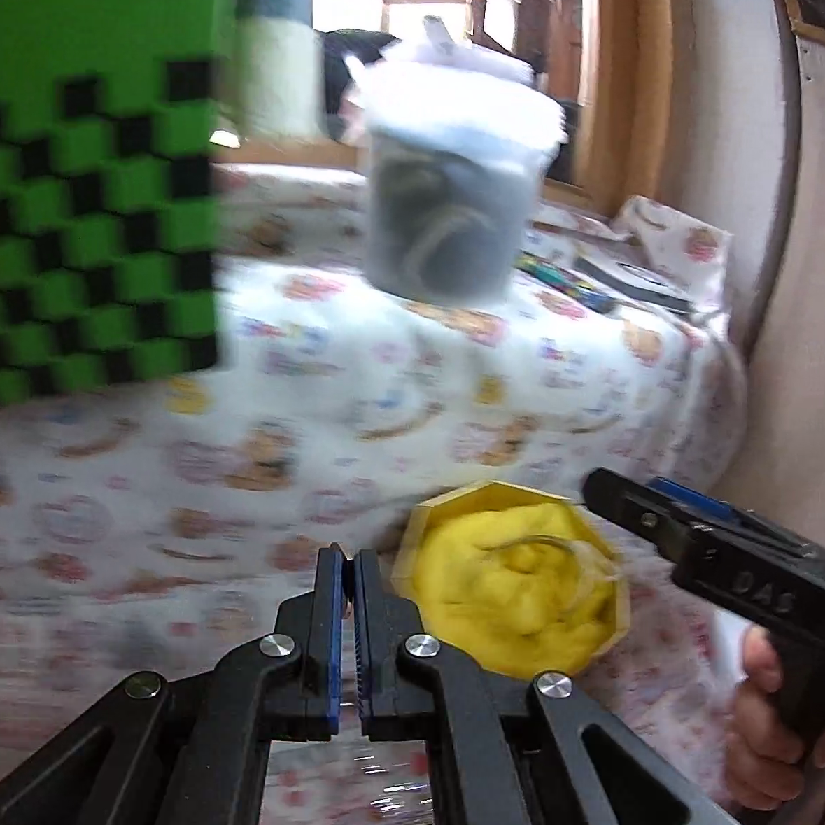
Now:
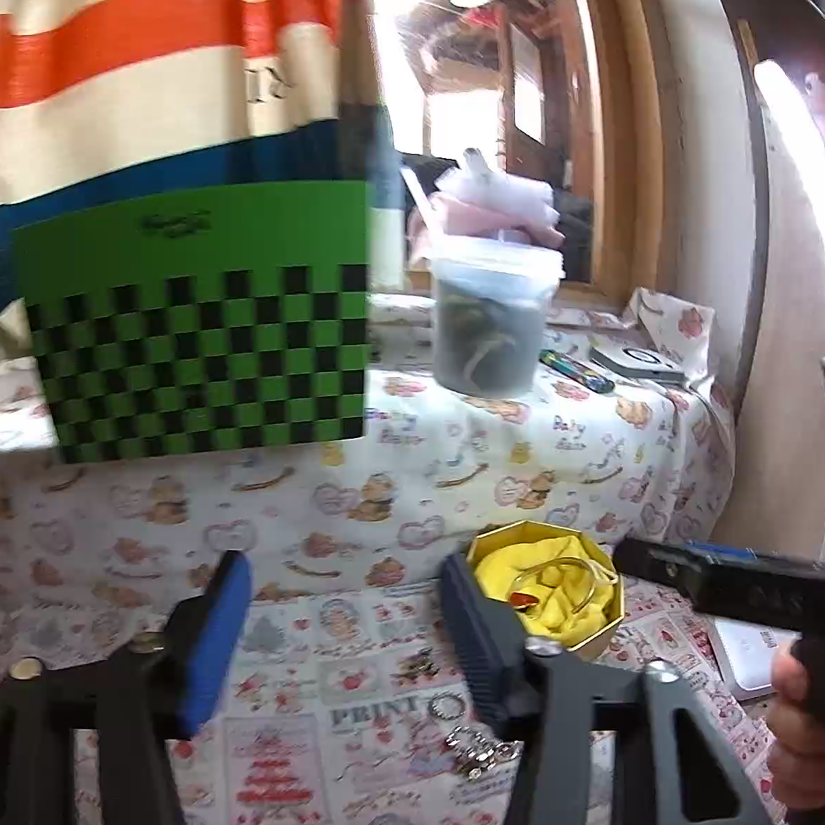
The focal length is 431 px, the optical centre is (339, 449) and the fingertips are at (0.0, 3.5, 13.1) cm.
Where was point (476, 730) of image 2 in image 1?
[420, 789]
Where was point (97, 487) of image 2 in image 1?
out of view
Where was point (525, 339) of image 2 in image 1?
[505, 218]
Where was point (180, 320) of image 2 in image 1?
out of view
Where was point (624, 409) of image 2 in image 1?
[633, 337]
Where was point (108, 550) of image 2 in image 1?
out of view
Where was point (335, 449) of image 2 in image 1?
[191, 388]
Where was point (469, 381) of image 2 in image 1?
[415, 278]
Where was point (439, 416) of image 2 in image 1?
[364, 331]
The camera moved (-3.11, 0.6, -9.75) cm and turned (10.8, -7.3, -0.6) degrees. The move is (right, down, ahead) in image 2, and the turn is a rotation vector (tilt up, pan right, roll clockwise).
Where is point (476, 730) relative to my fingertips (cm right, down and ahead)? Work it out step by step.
Match in image 1: (420, 789)
Lens distortion: too large to triangulate
Depth by eye ≈ 20.3 cm
Right of the camera ≈ 7.9 cm
Down from the camera ≈ 16.3 cm
Offset = (right, down, depth) − fingertips = (7.9, 16.3, 20.3) − (0.0, 3.5, 13.1) = (7.9, 12.8, 7.2) cm
Would closing now pinch that exact spot? no
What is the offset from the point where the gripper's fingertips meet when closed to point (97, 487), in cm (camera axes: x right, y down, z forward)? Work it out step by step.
Match in image 1: out of view, so can't triangulate
Depth by eye ≈ 23.5 cm
Right of the camera ≈ -15.0 cm
Down from the camera ≈ 2.3 cm
Offset = (right, down, depth) − fingertips = (-15.0, 2.3, 23.5) − (0.0, 3.5, 13.1) = (-15.0, -1.2, 10.4) cm
Would closing now pinch that exact spot? no
